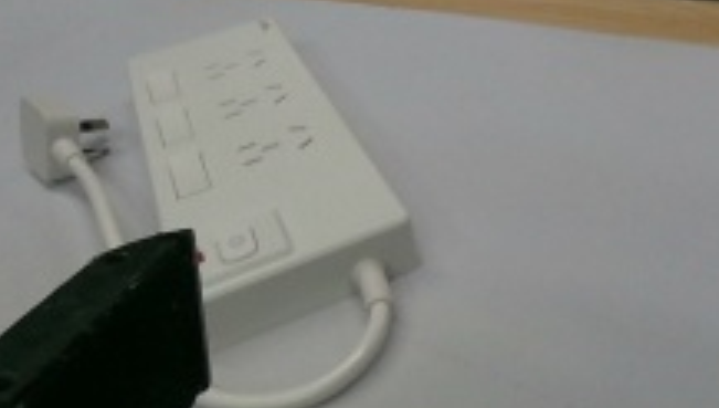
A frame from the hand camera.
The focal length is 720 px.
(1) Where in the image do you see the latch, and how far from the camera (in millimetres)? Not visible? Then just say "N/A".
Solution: N/A
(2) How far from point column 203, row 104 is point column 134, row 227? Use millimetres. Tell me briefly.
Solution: Point column 134, row 227 and point column 203, row 104 are 67 millimetres apart.
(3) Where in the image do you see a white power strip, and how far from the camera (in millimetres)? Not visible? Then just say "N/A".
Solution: column 266, row 167, 302 millimetres
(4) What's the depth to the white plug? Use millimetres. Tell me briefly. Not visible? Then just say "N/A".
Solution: From the lens, the white plug is about 357 millimetres away.
